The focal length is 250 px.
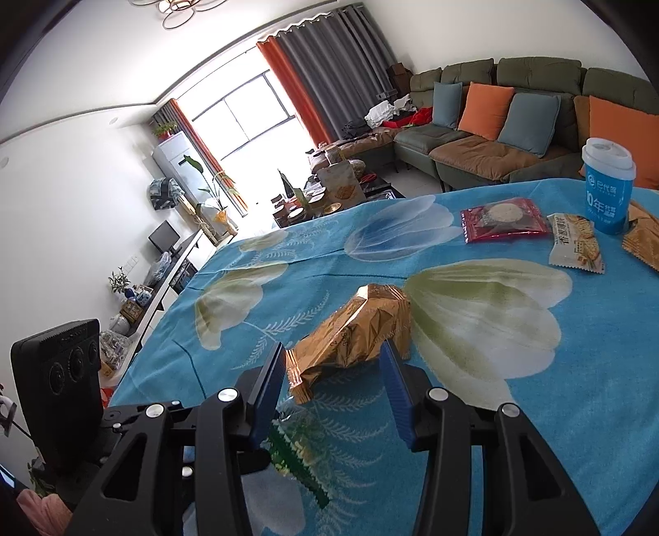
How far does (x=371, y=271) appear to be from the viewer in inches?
8.96

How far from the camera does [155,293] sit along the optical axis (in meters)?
1.74

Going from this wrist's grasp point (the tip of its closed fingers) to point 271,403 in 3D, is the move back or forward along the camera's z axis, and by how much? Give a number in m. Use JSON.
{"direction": "back", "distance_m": 0.048}

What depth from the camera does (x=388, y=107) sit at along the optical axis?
2.19 m

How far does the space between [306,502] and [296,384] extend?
7.5 cm

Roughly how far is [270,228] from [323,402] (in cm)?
274.1

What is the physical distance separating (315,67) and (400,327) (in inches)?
144.54

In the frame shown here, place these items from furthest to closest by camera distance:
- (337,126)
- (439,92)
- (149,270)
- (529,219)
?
(337,126) → (149,270) → (439,92) → (529,219)

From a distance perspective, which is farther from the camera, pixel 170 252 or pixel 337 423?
pixel 170 252

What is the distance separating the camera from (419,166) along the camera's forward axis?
166.7cm

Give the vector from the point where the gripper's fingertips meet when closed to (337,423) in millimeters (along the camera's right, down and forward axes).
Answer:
(2, 47, 10)

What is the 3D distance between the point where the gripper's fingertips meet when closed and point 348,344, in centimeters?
1.3

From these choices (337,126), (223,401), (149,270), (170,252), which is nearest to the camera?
(223,401)

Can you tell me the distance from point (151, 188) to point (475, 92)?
11.046ft

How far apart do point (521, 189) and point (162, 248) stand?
289.3cm

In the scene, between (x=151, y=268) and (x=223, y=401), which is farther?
(x=151, y=268)

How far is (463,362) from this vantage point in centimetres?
13.0

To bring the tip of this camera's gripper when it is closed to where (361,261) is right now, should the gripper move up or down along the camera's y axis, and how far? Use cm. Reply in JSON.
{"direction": "up", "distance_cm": 6.0}

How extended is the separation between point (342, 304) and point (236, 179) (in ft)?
12.80

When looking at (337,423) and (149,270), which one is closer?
(337,423)

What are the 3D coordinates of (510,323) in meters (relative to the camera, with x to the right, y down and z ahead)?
(0.113, 0.023, 0.130)

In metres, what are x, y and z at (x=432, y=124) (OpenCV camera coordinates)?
(0.819, -1.313, 1.643)

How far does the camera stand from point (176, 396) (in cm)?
21.9

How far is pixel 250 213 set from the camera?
11.688ft

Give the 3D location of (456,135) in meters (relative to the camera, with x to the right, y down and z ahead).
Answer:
(0.828, -0.997, 1.309)

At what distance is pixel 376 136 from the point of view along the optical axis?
6.438ft

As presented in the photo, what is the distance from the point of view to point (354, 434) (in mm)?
129
